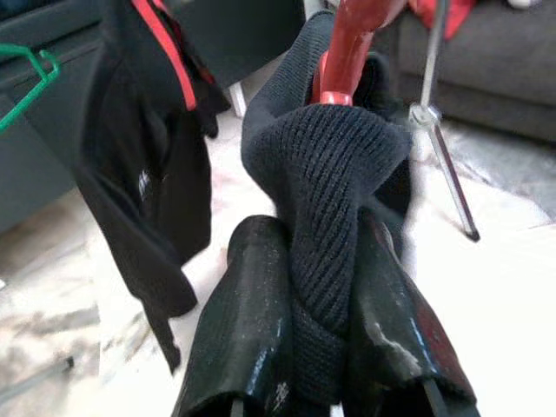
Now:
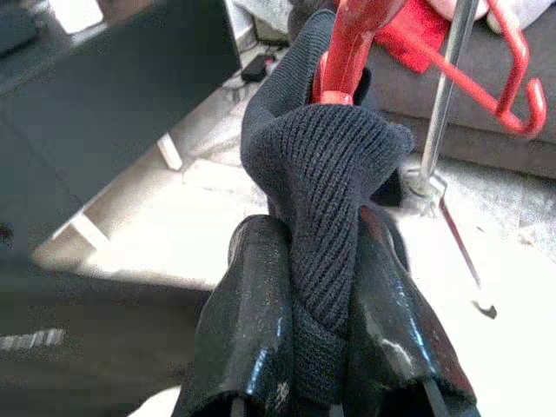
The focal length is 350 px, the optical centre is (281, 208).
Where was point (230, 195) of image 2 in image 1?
hidden
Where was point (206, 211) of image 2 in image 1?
hidden
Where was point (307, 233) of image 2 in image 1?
on the gripper
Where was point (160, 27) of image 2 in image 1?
out of view
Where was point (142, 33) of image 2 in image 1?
out of view
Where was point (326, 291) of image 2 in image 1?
on the gripper
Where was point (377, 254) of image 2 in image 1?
on the gripper
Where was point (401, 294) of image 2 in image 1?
on the gripper
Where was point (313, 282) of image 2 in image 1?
on the gripper
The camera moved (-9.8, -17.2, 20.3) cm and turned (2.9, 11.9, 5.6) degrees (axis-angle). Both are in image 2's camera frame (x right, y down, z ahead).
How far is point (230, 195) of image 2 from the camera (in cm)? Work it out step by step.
In image 1: hidden, so can't triangulate
Estimated depth ~ 112.4 cm
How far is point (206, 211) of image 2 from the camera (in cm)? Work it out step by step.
In image 1: hidden, so can't triangulate
Estimated depth ~ 109.1 cm
